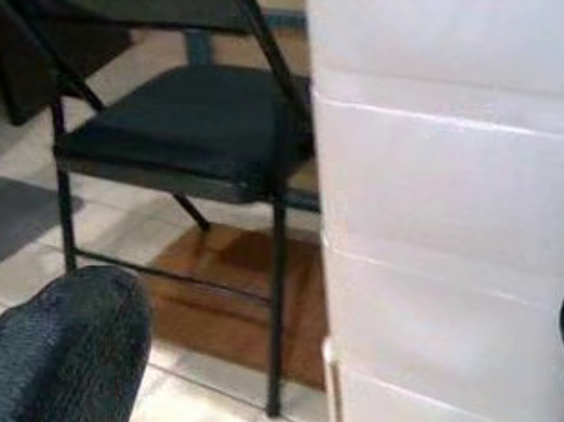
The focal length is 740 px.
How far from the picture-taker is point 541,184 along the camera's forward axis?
60.9cm

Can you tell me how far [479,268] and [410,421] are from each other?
0.814 ft

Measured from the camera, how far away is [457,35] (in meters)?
0.59

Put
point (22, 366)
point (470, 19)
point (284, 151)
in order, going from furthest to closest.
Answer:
1. point (284, 151)
2. point (470, 19)
3. point (22, 366)

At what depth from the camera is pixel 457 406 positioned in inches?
30.95

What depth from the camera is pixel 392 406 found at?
0.85m

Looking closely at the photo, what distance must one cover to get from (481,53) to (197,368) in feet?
2.46

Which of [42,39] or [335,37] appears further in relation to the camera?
[42,39]

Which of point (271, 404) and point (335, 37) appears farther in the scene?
point (271, 404)

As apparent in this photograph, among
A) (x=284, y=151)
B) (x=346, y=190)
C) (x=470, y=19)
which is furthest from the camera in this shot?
(x=284, y=151)

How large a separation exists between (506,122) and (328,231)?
24.4 centimetres

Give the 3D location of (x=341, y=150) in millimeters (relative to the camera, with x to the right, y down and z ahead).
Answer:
(57, -58, 712)

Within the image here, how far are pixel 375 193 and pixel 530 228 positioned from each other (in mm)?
151

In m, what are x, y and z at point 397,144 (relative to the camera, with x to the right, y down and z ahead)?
(0.105, -0.060, 0.672)

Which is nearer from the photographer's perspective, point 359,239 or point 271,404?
point 359,239

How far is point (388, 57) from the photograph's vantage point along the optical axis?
0.64 m

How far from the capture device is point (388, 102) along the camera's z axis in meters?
0.66

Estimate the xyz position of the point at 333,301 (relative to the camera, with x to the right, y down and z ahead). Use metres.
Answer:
(0.059, 0.101, 0.826)

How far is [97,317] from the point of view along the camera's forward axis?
0.08 metres

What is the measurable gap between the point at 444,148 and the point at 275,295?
426mm

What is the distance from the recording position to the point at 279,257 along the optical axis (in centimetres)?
99.1

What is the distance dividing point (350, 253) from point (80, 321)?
0.70m

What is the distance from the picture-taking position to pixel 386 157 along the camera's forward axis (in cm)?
68.5
